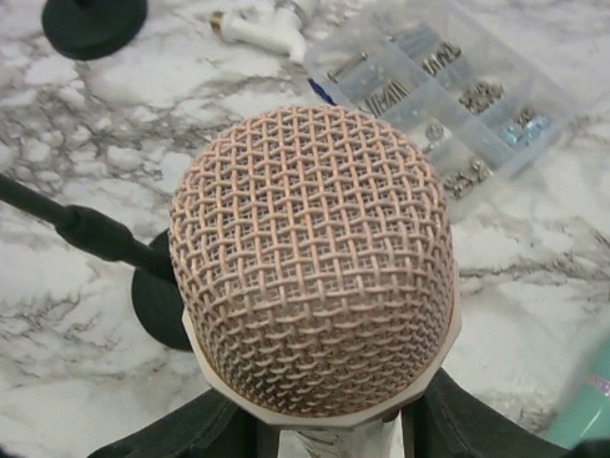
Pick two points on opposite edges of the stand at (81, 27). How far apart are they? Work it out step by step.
Physical span ≈ 10.3 cm
Edges: (43, 27), (141, 27)
Apparent span = 141 − 43 = 98 px
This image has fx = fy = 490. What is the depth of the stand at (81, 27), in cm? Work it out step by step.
Distance = focal length × physical span ÷ apparent span = 490 × 10.3 ÷ 98 = 51.5 cm
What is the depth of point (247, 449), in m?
0.093
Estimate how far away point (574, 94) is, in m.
0.429
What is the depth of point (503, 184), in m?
0.410
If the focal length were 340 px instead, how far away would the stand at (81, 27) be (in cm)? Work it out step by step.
Distance = focal length × physical span ÷ apparent span = 340 × 10.3 ÷ 98 = 35.7 cm
